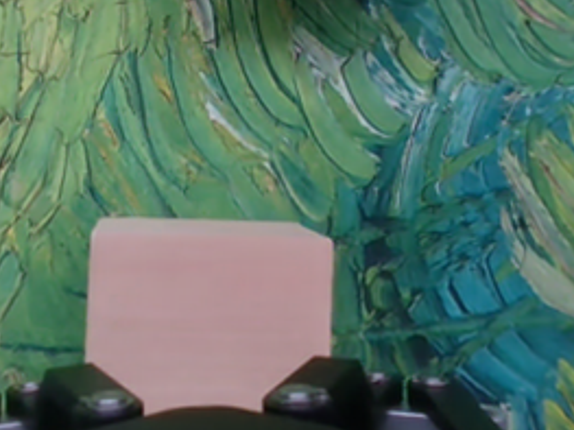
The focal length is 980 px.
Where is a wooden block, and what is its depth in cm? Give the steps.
Position in the image: (206, 287)
Edges: (87, 314), (330, 320)
Span in pixels = sqrt((330 - 87)**2 + (320 - 314)**2) = 243 px
Physical span ~ 6.0 cm
Distance from the camera = focal length * physical span / span in pixels = 980 * 6.0 / 243 = 24.2 cm
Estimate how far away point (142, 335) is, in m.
0.240
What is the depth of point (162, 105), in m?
0.302
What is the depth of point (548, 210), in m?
0.315
